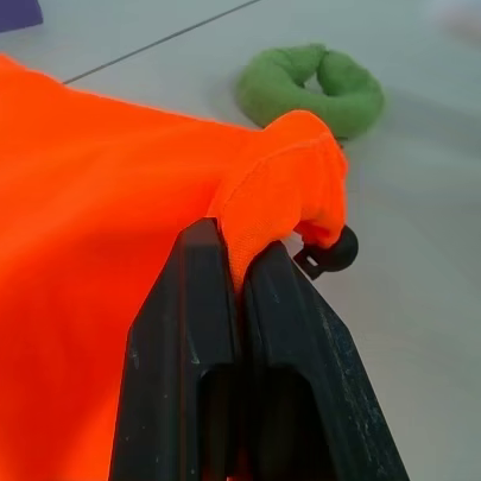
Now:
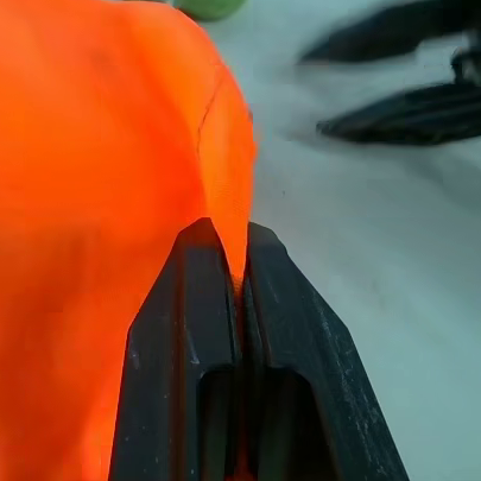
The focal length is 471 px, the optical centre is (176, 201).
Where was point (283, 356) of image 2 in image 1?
on the gripper
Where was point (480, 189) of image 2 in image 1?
out of view
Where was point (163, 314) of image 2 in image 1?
on the gripper
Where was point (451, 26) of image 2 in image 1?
out of view
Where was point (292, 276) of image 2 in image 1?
on the gripper
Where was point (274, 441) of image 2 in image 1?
on the gripper
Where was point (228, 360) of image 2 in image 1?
on the gripper
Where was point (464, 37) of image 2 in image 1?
out of view
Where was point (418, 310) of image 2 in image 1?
out of view
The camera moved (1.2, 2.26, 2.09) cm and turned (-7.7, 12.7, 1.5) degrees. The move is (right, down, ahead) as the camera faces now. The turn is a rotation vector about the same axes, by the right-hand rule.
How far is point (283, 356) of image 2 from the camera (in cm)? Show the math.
Same point in image 1: it moves with the camera, so can't triangulate
Depth: about 6.0 cm
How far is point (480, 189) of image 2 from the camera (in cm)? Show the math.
Same point in image 1: out of view, so can't triangulate
Depth: about 22.7 cm
